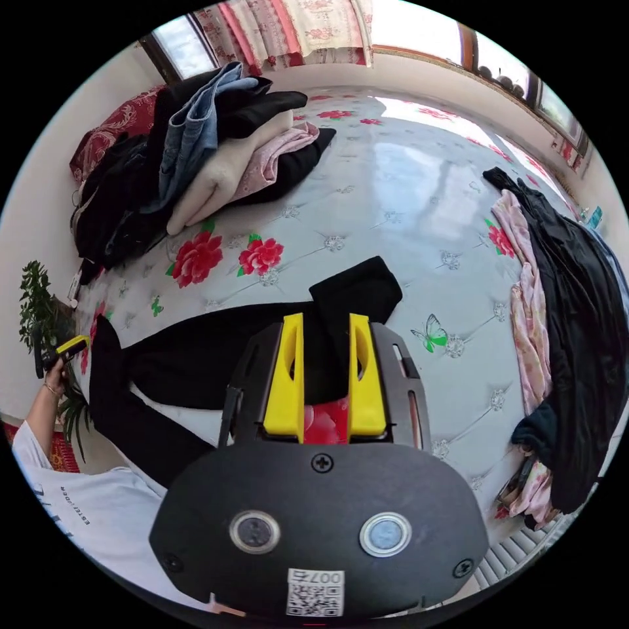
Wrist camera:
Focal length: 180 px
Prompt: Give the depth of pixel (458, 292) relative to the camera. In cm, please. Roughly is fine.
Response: 23 centimetres

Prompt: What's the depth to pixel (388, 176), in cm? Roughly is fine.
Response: 31 centimetres

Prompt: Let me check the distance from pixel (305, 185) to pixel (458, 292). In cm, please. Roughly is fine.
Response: 36 centimetres

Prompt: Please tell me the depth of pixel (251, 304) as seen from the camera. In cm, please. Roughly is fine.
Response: 28 centimetres

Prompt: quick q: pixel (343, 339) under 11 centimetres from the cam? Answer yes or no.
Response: no

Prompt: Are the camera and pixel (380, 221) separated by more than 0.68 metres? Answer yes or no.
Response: no

